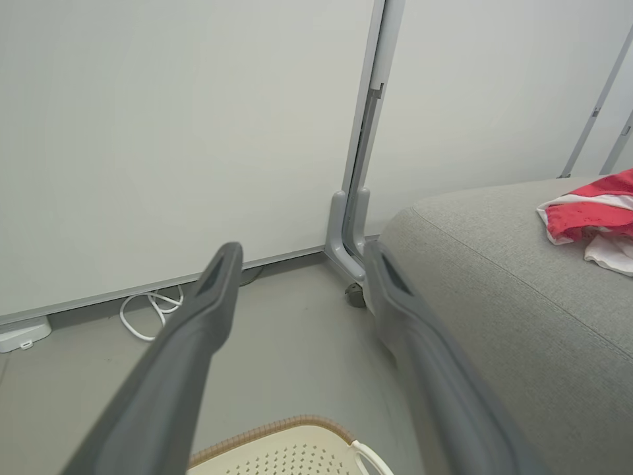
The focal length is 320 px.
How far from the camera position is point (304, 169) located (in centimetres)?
73.0

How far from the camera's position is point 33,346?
0.61 meters

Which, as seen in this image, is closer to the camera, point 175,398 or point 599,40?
point 175,398

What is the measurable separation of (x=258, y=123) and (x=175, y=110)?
0.15m

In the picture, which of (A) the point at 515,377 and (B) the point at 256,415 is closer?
(A) the point at 515,377

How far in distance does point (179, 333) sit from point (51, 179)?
0.60m

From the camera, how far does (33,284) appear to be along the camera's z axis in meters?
0.56

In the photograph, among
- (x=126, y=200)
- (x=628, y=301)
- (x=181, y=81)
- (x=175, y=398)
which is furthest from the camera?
(x=126, y=200)

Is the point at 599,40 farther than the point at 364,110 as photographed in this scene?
Yes

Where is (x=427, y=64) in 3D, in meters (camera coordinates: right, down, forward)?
(0.263, -0.407, 0.740)

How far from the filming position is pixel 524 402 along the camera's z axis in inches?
14.91

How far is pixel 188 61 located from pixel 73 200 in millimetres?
306

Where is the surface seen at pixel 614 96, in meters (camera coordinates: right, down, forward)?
(1.084, -0.511, 1.107)

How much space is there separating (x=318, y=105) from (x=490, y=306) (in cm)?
49.6

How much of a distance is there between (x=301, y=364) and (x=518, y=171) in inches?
41.82

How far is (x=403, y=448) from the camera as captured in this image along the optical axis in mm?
533

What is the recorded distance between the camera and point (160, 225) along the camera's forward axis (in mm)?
631

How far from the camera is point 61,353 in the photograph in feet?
1.98

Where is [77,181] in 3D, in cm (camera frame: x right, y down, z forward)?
(-39.8, -9.4, 51.9)

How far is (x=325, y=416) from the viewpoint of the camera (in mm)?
567

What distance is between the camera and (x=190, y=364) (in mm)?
68

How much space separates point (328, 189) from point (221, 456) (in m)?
0.58

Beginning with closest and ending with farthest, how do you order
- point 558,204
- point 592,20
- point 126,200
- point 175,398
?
point 175,398 → point 558,204 → point 126,200 → point 592,20
